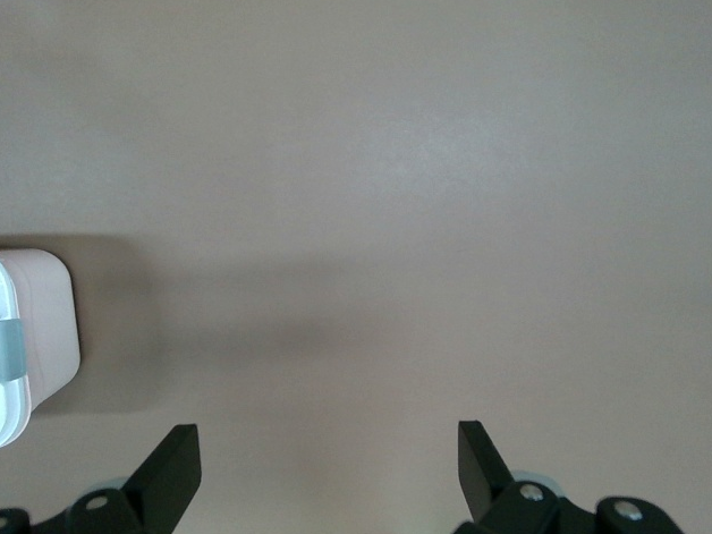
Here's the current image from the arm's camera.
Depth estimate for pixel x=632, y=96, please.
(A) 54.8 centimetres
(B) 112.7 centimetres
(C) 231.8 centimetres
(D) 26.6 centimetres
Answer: (A) 54.8 centimetres
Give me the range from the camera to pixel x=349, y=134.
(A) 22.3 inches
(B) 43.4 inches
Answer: (A) 22.3 inches
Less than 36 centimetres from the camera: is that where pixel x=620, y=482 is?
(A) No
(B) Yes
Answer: (A) No
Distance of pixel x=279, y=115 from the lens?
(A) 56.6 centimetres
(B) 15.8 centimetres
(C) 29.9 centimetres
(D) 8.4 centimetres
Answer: (A) 56.6 centimetres
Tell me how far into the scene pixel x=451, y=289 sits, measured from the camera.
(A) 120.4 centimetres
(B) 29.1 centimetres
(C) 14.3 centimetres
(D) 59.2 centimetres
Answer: (D) 59.2 centimetres
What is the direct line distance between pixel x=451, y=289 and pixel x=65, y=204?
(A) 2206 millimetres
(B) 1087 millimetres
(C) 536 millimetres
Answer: (C) 536 millimetres
